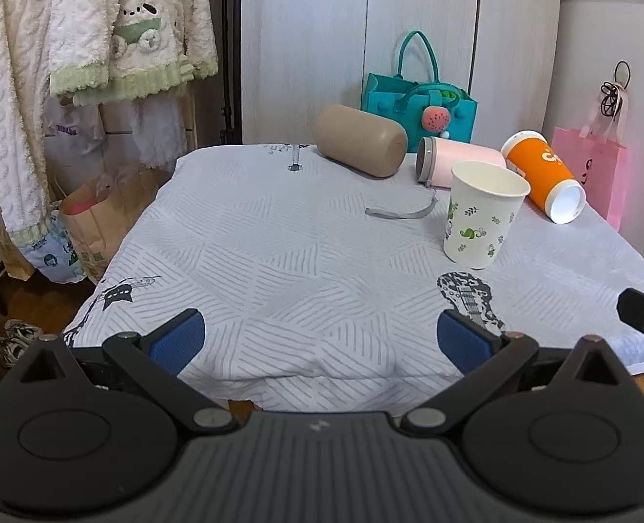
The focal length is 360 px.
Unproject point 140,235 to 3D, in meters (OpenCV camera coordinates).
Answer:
(-0.171, -0.021, 0.311)

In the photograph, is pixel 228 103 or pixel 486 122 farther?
pixel 228 103

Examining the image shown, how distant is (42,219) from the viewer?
0.688 m

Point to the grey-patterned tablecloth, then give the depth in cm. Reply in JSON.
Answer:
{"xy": [288, 258], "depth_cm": 30.4}

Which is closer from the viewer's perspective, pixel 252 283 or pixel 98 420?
pixel 98 420

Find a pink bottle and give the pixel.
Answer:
[458, 152]

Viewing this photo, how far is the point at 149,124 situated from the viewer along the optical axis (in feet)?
2.947

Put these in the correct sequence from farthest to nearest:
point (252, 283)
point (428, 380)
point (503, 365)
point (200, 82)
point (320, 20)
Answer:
point (200, 82), point (320, 20), point (252, 283), point (428, 380), point (503, 365)

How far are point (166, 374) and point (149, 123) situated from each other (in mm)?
1025

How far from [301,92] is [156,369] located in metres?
1.001

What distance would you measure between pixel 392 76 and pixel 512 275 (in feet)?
2.750

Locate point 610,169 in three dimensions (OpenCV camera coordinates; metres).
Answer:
(0.755, -0.216, 0.705)

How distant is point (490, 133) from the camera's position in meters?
1.086

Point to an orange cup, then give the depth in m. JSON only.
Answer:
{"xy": [544, 175], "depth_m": 0.390}

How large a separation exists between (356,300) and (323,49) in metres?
0.862

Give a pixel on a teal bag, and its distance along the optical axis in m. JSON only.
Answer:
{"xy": [418, 109], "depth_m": 0.809}

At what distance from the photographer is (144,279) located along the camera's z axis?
264 millimetres

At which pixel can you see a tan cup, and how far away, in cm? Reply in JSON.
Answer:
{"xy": [359, 147], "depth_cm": 42.9}

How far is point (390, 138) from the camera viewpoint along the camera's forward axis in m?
0.412

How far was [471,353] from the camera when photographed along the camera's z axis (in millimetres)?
111

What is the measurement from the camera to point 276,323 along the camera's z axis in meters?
0.241

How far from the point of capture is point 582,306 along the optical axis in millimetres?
267
